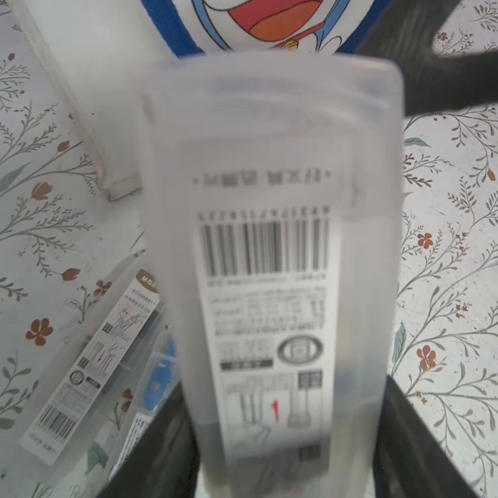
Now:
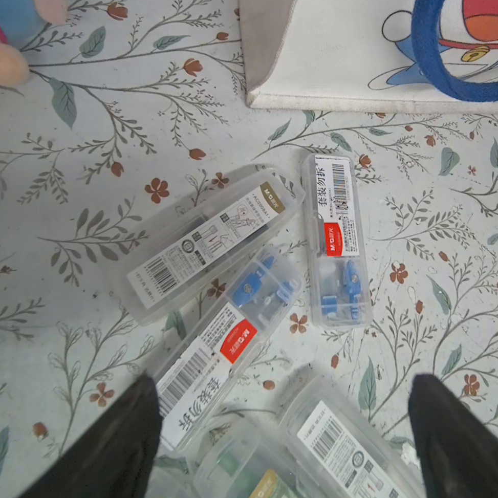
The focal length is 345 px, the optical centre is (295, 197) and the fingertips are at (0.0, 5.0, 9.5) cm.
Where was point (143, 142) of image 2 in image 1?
[10, 291]
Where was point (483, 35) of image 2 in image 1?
[278, 34]
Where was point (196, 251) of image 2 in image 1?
[87, 378]
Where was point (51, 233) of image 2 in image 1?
out of view
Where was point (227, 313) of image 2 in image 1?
[139, 424]
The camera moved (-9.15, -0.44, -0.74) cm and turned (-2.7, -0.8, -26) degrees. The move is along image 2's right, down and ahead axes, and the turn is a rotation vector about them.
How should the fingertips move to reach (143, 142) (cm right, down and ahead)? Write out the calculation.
In image 1: (10, 291)
Lens distortion: small
Corrected for the turn = (10, 291) rotated by (2.7, 0.8, 26) degrees = (10, 143)
Parallax in x = 10 - 143 = -133 px
Pixels from centre = 10 - 295 = -285 px
Depth = (focal length * move right - pixels from centre * move ahead) / parallax = (345 * (-9.15) - (-285) * (-0.74)) / (-133) = (-3156.75 - 210.9) / (-133) = -3367.65 / (-133) = 25.3 cm
Right of the camera: about -11.1 cm
Down from the camera: about -3.8 cm
Offset = (right, down, depth) - fingertips = (-11.1, -3.8, 25.3) - (0.0, 5.0, 9.5) = (-11.1, -8.8, 15.8) cm
Would the fingertips close on that exact spot? no
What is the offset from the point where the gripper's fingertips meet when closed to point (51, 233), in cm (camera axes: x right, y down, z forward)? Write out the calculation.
In image 1: out of view, so can't triangulate
Depth: about 22.3 cm
Right of the camera = (x - centre x) * depth / focal length = (51 - 295) * 22.3 / 345 = -15.8 cm
Down from the camera = (y - centre y) * depth / focal length = (233 - 197) * 22.3 / 345 = 2.3 cm
Offset = (right, down, depth) - fingertips = (-15.8, 2.3, 22.3) - (0.0, 5.0, 9.5) = (-15.8, -2.7, 12.8) cm
Would the fingertips close on that exact spot? no
